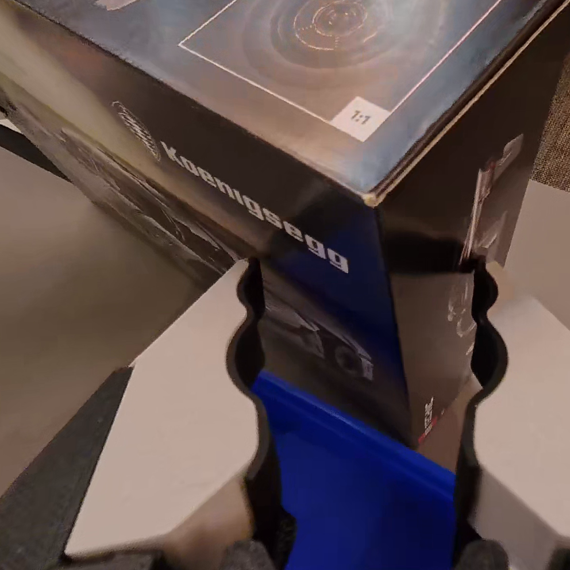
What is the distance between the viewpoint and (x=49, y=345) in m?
0.416

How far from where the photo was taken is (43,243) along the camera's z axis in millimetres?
475

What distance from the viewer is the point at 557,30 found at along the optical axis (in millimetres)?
91

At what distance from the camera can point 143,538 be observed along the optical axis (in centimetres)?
6.4

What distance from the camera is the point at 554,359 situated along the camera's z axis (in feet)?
0.272

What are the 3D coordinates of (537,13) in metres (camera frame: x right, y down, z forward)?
(0.051, -0.054, 0.086)

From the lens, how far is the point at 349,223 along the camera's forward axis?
0.299ft

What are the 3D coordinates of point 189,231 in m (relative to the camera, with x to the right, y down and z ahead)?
(-0.037, -0.022, 0.208)

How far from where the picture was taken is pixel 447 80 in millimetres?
85

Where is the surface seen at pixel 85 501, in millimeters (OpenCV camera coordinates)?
(-27, 31, 71)

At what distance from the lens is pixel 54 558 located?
0.209ft

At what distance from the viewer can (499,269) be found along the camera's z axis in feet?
0.372
